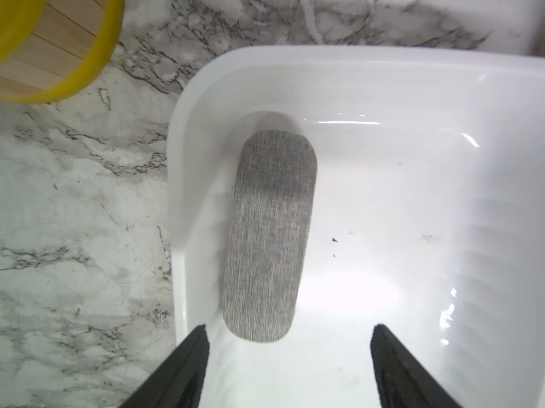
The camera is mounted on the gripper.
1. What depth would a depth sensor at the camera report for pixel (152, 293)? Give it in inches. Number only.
8.4
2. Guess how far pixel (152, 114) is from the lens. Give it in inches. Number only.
7.3
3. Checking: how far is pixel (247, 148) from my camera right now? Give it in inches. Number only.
6.1
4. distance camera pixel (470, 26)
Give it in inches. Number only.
6.4
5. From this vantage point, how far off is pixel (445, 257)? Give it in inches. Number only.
7.5
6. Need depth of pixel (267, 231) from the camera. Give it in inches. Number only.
6.2
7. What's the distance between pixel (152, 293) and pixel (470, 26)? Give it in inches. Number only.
13.0
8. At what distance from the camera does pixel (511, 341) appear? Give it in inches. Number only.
6.3
